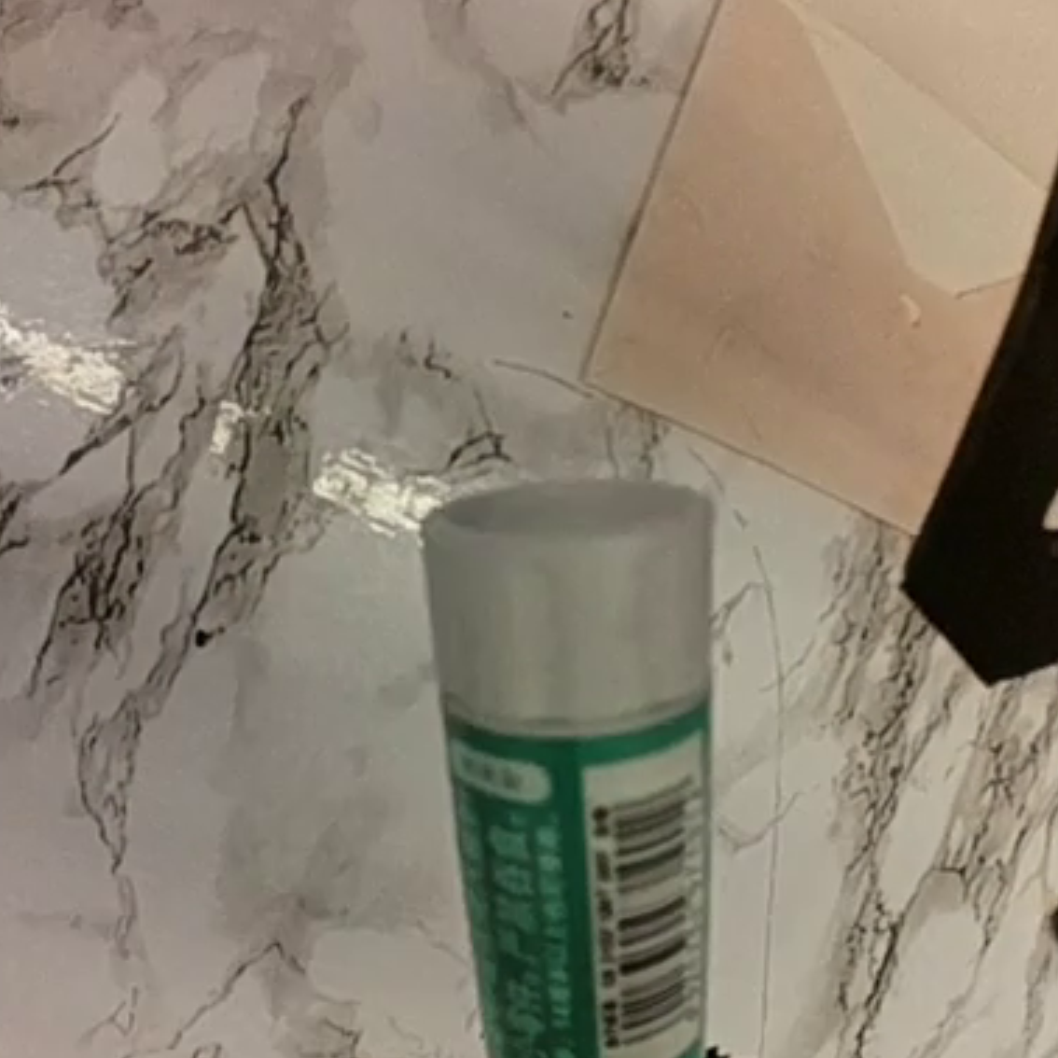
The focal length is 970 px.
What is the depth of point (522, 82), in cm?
17.6
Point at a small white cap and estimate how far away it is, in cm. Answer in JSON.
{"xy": [569, 589], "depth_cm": 5.7}
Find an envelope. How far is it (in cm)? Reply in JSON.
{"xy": [829, 242], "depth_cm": 21.1}
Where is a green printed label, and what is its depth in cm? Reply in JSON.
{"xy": [580, 829], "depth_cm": 6.3}
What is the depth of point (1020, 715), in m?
0.278
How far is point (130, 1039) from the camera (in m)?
0.192
